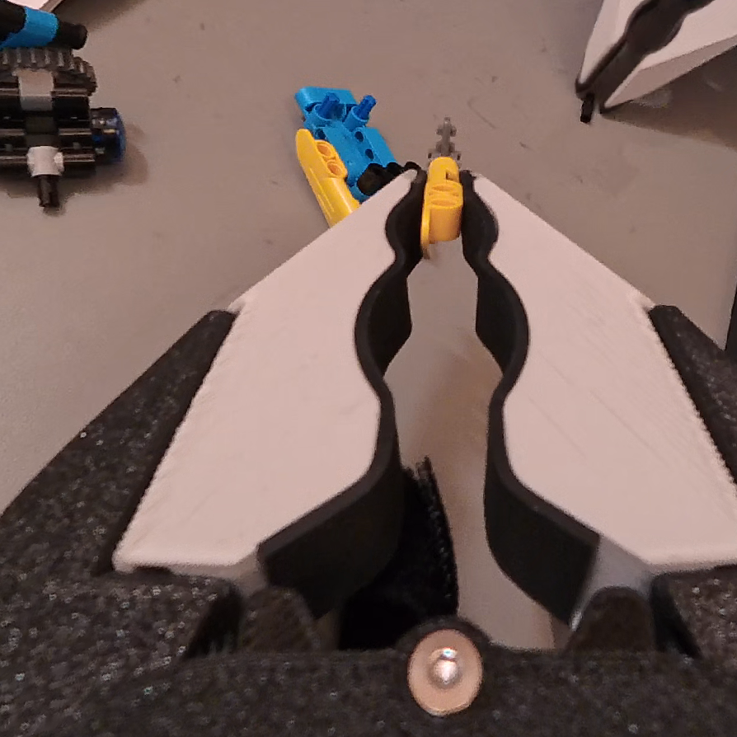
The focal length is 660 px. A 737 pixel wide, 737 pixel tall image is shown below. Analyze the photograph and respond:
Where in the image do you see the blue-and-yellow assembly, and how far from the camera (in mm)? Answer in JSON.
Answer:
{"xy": [335, 148], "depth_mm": 210}

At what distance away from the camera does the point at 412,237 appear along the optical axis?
0.12m

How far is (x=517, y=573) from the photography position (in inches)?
3.22

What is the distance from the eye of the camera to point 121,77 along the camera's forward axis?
0.21 metres

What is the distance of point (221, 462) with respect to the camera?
7.8 centimetres

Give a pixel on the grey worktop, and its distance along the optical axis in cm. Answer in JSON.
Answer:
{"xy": [158, 251], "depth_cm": 19.6}

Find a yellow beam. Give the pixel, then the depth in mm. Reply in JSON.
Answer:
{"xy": [442, 199], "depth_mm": 123}

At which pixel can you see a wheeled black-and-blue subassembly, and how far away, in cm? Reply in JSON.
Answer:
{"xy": [35, 127], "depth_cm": 18.8}

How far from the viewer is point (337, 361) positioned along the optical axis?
0.09 metres

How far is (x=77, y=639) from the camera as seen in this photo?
0.218 feet

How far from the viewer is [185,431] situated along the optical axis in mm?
82

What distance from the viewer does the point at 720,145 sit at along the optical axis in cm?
29.2

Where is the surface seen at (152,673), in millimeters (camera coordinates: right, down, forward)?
(-17, 24, 64)
